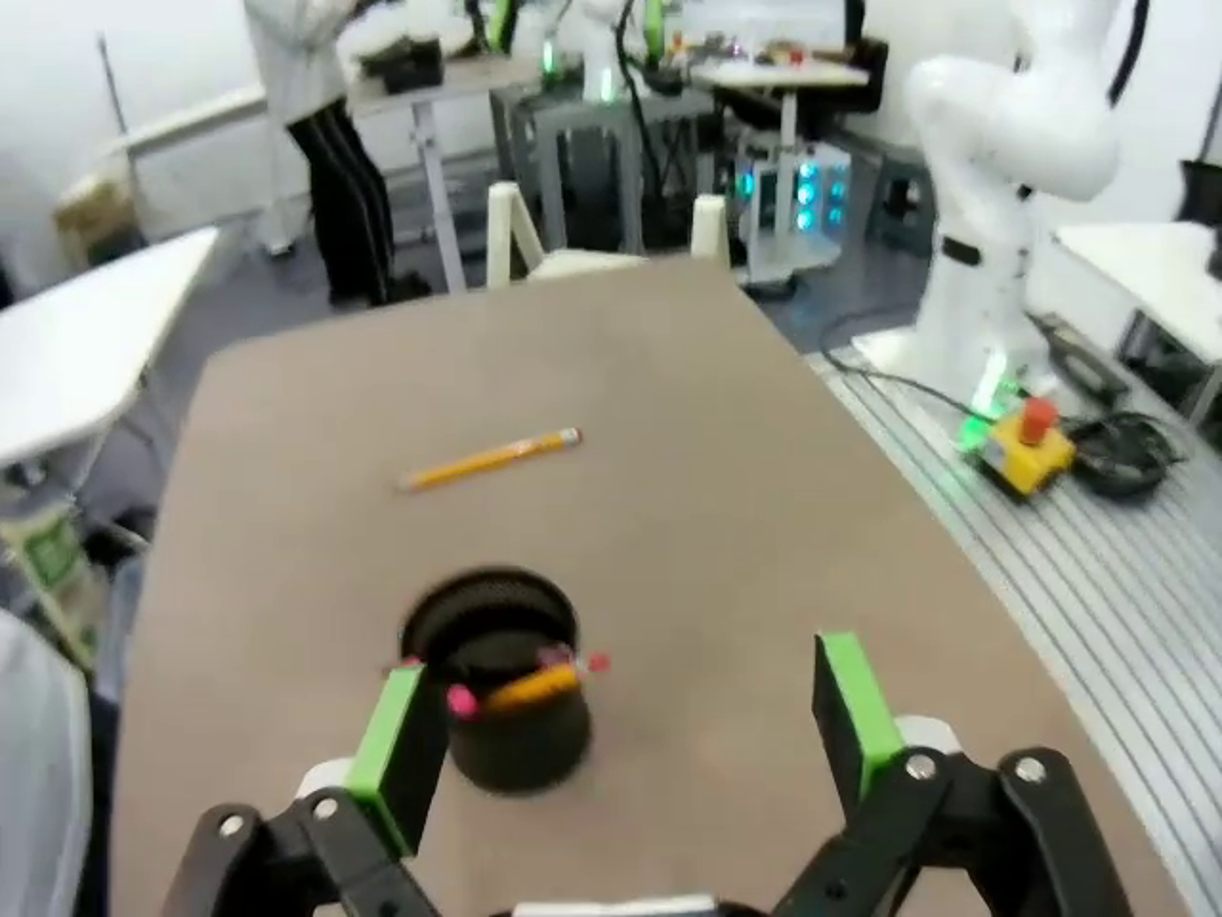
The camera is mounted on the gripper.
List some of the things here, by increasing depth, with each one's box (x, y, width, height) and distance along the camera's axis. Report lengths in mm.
yellow pencil: [479, 663, 101, 50], 268 mm
black pen cup: [401, 567, 191, 228], 345 mm
yellow pencil: [397, 428, 185, 63], 538 mm
white table: [0, 227, 220, 279], 753 mm
white table: [1054, 224, 168, 200], 899 mm
white chair: [485, 181, 244, 107], 1200 mm
white table: [109, 55, 429, 237], 2020 mm
white table: [689, 59, 180, 218], 2119 mm
cardboard box: [53, 176, 92, 95], 2683 mm

